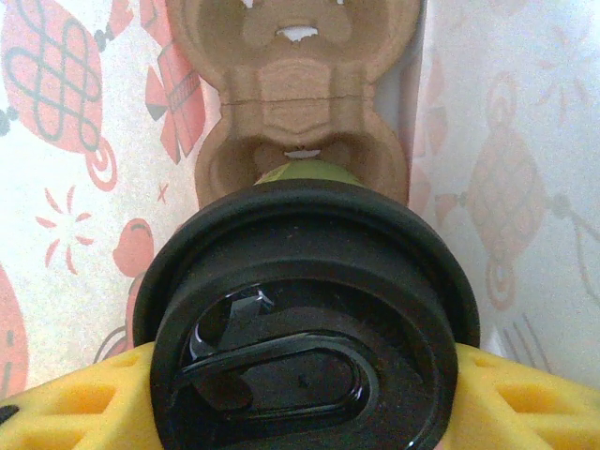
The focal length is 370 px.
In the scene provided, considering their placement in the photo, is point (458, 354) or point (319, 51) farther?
point (319, 51)

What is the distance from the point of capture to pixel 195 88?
181 mm

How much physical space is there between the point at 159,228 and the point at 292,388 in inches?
3.44

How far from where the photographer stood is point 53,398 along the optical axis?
0.222ft

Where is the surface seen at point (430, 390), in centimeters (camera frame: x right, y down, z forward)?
(2.8, 3.4, 7.8)

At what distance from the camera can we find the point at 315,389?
0.274 ft

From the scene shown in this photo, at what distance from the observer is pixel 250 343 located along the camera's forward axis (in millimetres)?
77

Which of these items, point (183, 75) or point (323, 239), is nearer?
point (323, 239)

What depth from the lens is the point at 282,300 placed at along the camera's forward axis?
76 mm

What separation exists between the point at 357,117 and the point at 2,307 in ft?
0.487

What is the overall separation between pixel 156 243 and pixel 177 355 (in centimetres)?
7.4

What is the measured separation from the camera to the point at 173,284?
85 millimetres

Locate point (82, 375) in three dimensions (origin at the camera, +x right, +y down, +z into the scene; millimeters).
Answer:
(-45, 30, 75)

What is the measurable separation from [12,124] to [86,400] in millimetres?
59

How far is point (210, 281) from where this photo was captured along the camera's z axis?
0.068m

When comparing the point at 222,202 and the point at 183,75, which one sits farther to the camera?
the point at 183,75

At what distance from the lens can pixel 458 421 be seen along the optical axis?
0.078 meters
